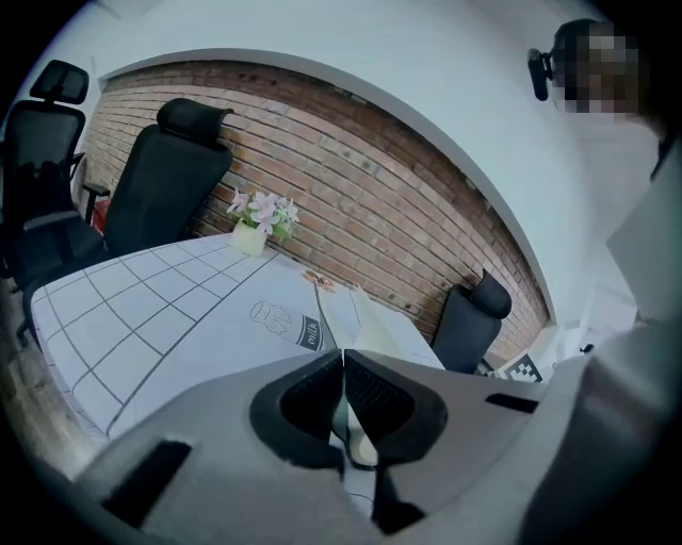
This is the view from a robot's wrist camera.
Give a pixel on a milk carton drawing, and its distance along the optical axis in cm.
column 288, row 325, 27 centimetres

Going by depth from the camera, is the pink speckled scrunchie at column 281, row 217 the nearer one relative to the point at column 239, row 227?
No pink speckled scrunchie in view, so I can't say.

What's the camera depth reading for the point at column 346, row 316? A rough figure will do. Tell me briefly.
Depth: 42 centimetres.

